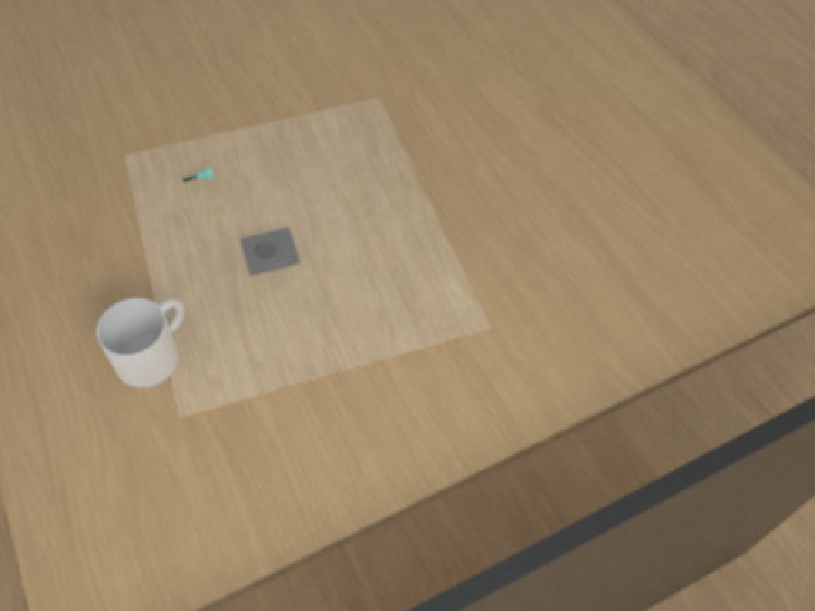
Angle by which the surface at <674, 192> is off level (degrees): 0°
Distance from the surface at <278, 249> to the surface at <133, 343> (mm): 221 mm
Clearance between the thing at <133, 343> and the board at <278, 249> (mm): 105 mm
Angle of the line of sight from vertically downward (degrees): 34°
